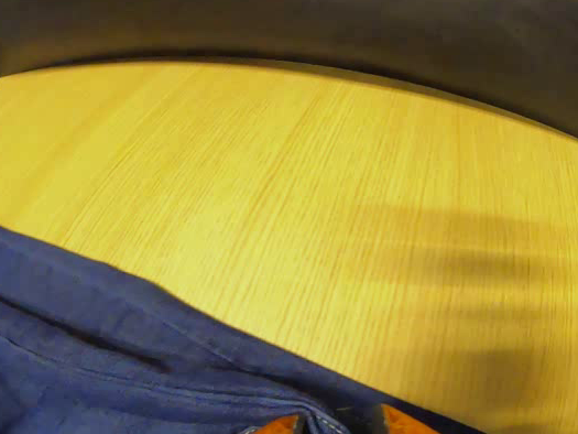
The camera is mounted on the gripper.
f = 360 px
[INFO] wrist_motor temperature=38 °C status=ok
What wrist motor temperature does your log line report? 38 °C
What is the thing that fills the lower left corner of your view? Dark blue fabric
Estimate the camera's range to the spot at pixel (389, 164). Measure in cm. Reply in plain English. From the viewpoint of this photo, the spot at pixel (389, 164) is 22.3 cm away.
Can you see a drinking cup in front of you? No, there isn't one.
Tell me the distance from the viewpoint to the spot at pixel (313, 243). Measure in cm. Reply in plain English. The camera sees the spot at pixel (313, 243) at a depth of 19.3 cm.
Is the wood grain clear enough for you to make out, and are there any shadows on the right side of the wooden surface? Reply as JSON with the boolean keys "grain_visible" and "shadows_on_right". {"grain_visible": true, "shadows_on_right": true}
